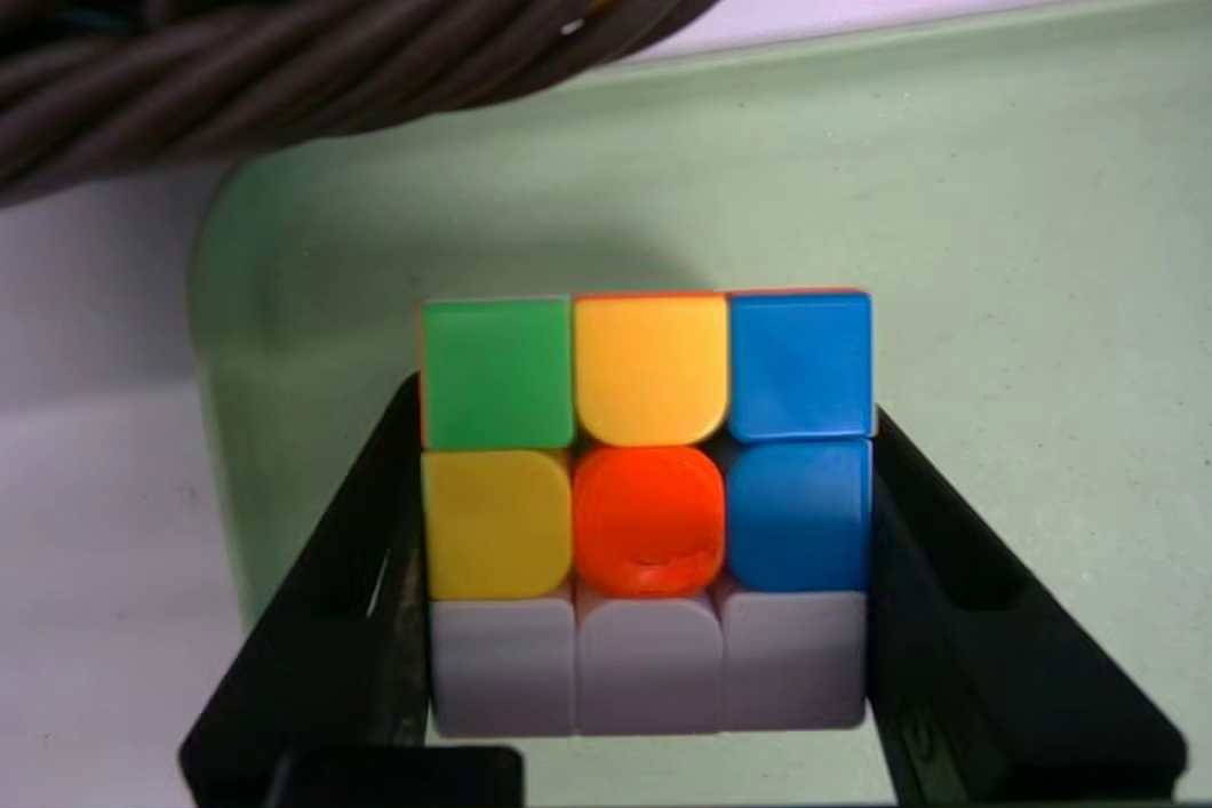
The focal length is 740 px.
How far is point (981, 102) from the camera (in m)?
0.14
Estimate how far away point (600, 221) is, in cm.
14.6
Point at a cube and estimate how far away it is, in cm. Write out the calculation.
Pixel: (647, 503)
Edge pixels: (573, 522), (725, 522)
Span in the image = 725 − 573 = 152 px
Physical span ≈ 1.8 cm
Distance = focal length × physical span / span in the image = 740 × 1.8 / 152 = 8.8 cm
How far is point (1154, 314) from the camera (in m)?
0.15
